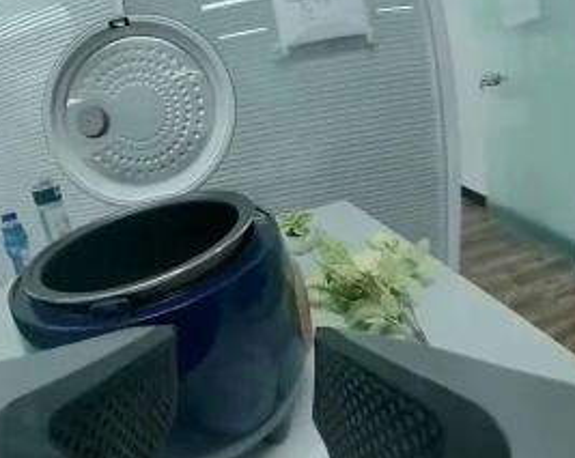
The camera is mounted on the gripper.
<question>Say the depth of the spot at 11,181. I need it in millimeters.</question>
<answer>Somewhere near 1041 millimeters.</answer>
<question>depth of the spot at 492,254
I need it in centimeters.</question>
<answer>Its depth is about 190.8 centimeters.</answer>
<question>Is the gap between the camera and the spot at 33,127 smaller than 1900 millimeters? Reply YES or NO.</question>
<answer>YES</answer>
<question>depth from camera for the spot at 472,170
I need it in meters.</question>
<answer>About 2.438 meters from the camera.</answer>
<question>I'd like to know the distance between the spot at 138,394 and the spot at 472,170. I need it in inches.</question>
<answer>~111.8 inches</answer>
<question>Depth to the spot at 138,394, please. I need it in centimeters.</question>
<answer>The depth is 8.8 centimeters.</answer>
